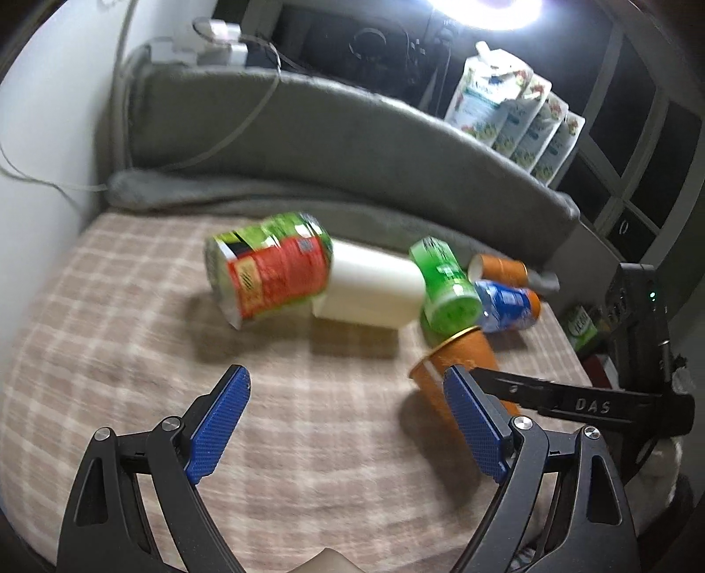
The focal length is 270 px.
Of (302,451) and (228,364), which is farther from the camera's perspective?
(228,364)

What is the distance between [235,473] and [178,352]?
4.09 inches

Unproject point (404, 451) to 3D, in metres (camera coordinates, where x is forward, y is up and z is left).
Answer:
(0.189, -0.127, -0.045)

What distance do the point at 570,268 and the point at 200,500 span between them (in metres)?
0.75

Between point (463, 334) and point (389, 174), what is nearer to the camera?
point (463, 334)

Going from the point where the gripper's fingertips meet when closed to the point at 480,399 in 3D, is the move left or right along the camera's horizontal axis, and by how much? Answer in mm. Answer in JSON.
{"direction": "right", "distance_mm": 48}

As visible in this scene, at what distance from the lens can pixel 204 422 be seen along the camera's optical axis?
71mm

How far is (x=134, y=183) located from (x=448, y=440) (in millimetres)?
471

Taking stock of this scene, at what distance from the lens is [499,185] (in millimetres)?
362

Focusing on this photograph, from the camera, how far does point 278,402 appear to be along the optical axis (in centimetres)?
18.9

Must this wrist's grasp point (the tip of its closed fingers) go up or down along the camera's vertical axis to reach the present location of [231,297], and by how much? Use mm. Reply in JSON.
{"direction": "up", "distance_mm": 32}

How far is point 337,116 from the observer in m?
0.29

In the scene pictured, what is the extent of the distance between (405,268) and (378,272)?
31 mm

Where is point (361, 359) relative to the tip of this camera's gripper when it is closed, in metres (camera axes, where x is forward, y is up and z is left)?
(0.115, -0.026, -0.012)

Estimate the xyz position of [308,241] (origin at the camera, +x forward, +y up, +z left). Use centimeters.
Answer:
(21.3, 4.1, 3.2)

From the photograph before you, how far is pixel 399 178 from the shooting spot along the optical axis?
35.9 centimetres

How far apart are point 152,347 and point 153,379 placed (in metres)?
0.03

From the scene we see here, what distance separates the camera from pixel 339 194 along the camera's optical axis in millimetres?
364

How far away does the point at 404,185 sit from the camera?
0.37 metres

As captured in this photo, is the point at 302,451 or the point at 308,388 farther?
the point at 308,388

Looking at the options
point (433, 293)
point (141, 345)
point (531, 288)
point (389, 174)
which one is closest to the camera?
point (141, 345)

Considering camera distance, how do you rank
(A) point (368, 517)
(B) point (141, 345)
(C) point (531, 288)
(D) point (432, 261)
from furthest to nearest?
(C) point (531, 288) → (D) point (432, 261) → (B) point (141, 345) → (A) point (368, 517)

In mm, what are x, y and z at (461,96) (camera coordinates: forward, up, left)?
(380, 373, -215)

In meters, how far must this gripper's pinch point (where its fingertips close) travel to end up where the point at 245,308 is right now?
0.10

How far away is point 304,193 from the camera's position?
1.139 feet

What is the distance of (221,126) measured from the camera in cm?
28.0

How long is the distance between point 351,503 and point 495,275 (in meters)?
0.35
